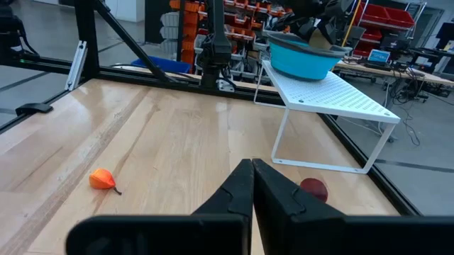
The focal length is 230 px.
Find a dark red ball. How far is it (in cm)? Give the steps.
Location: (313, 186)
Endpoints: (303, 180), (327, 194)
Size in the image = sqrt((327 - 303)^2 + (194 - 180)^2) = 28 px
Actual size: about 4.2 cm
Depth = focal length * actual size / size in the image = 230 * 4.2 / 28 = 34.5 cm
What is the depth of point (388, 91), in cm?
270.1
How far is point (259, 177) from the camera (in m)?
0.084
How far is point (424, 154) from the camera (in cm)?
250.3
